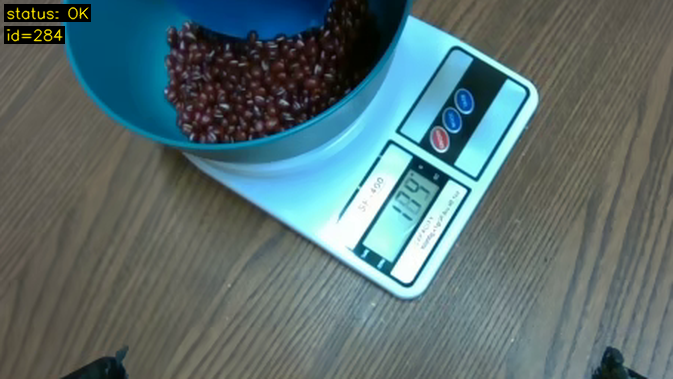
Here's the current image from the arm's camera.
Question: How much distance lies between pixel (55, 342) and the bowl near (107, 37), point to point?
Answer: About 184 mm

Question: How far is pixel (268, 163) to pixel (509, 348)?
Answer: About 165 mm

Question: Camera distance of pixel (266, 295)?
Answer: About 286 mm

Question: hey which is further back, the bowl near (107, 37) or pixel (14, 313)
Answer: Pixel (14, 313)

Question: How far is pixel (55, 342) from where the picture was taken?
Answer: About 298 mm

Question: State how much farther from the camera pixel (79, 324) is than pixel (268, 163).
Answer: About 52 mm

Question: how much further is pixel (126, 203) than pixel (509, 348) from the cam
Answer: About 65 mm

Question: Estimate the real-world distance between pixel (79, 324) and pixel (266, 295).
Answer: About 119 mm

